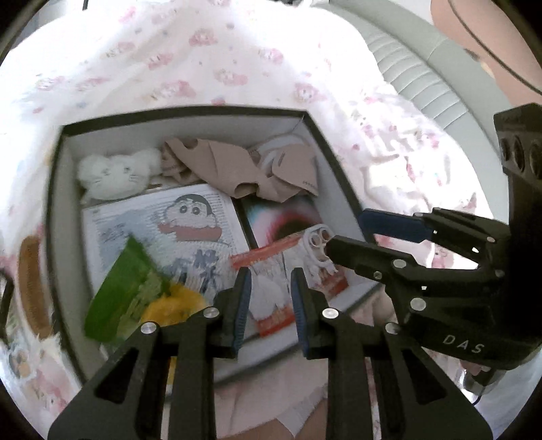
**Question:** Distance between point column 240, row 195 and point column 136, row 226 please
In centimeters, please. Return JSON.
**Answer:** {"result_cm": 13.4}

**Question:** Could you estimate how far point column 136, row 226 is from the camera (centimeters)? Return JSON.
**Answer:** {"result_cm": 20.3}

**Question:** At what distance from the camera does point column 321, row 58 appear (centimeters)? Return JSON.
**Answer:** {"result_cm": 53.6}

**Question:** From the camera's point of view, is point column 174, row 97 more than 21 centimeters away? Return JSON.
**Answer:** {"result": true}

